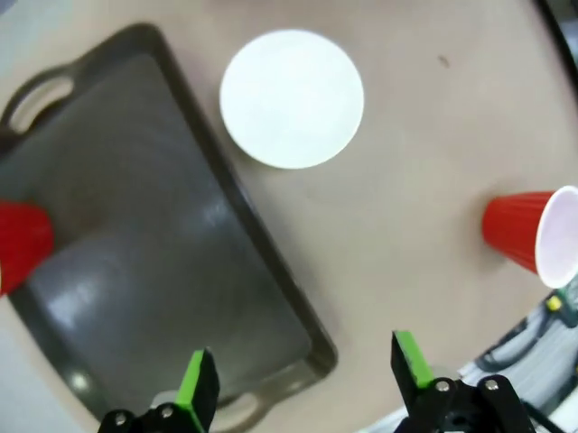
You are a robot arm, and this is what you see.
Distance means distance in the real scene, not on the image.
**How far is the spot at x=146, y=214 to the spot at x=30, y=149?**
15.3 cm

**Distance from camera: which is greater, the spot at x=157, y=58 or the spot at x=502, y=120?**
The spot at x=502, y=120

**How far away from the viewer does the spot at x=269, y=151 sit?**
24.7 cm

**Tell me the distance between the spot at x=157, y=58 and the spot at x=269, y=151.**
14.7 cm

